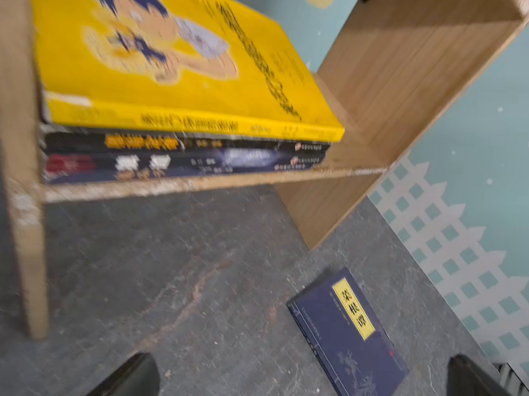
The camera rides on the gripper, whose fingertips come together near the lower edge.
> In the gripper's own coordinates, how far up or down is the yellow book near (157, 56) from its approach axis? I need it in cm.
Shift 8.3 centimetres up.
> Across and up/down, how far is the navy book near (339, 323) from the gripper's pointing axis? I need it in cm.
Go 6.7 centimetres right and 27.7 centimetres down.
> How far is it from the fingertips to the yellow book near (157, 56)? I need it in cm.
My estimate: 18.2 centimetres.
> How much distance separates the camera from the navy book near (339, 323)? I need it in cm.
It's 46.4 centimetres away.
